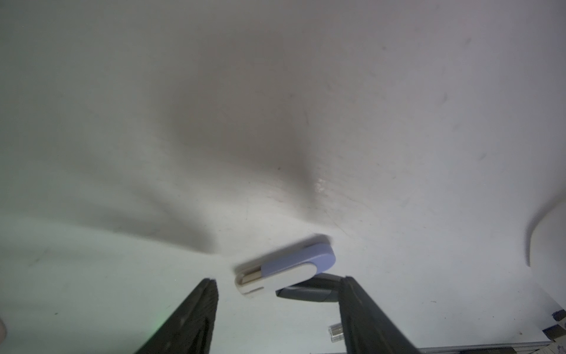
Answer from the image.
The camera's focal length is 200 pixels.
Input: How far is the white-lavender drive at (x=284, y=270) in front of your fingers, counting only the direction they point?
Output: About 15 millimetres
